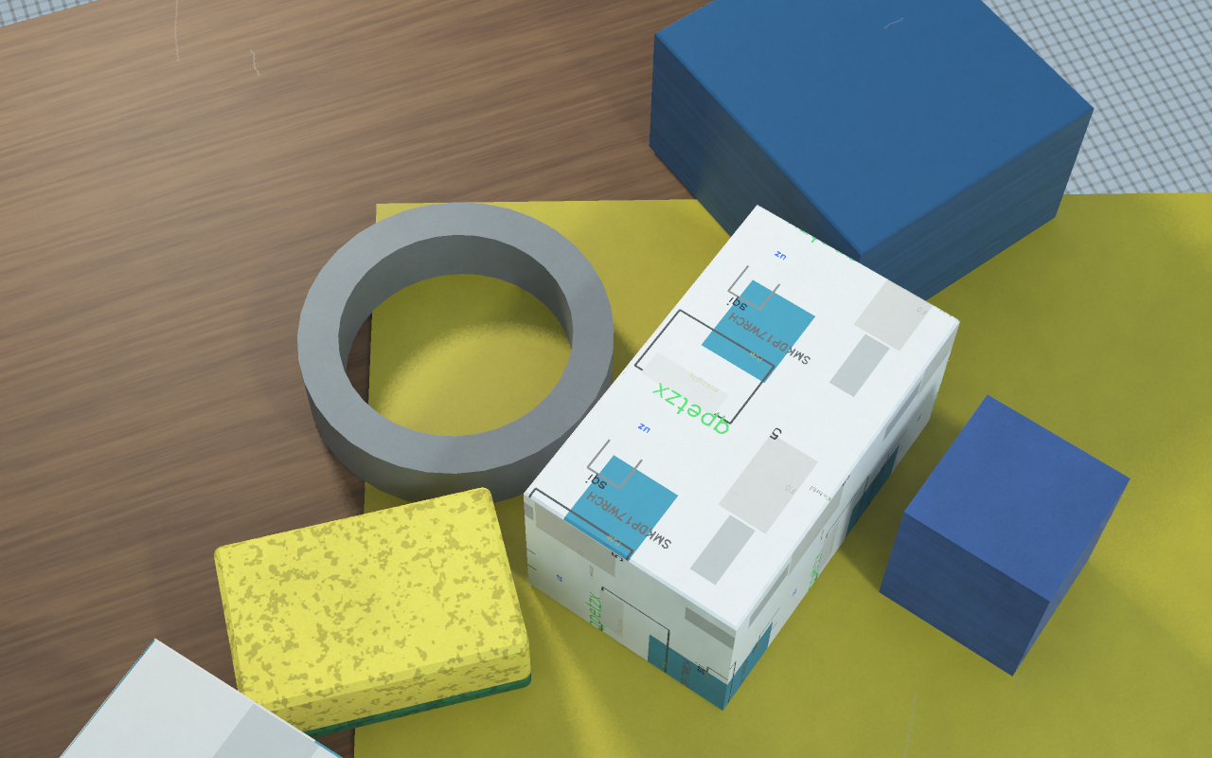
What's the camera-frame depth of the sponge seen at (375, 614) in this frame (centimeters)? 59.4 cm
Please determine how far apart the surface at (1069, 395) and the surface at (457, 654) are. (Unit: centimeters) 22.6 cm
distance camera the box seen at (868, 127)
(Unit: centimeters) 64.4 cm
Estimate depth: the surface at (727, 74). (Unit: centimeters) 65.4 cm
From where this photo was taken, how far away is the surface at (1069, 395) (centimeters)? 66.9 cm
